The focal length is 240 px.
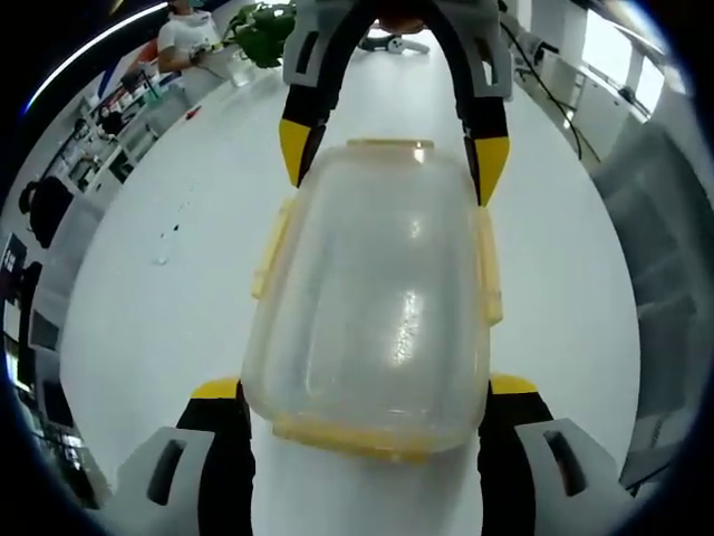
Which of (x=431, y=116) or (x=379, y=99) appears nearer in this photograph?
(x=431, y=116)

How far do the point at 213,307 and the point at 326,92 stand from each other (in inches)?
7.77

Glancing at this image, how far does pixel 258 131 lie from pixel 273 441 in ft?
1.412

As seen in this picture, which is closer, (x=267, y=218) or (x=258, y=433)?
(x=258, y=433)

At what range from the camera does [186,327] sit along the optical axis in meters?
0.181

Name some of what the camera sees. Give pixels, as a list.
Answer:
- container (375,300)
- lid (396,324)

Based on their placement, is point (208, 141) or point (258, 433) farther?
point (208, 141)

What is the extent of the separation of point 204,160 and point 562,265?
0.533m

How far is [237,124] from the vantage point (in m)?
0.370

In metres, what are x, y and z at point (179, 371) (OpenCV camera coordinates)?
(-0.178, 0.098, 0.161)

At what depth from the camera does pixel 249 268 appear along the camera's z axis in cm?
20.0

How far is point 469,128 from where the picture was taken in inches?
3.95

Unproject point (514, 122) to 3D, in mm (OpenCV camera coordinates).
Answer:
(248, -240, 272)

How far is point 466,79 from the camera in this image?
81mm

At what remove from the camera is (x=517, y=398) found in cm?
6.9

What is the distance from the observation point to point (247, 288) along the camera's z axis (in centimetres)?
19.1

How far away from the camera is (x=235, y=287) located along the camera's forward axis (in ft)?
0.634

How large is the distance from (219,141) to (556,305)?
1.833 ft
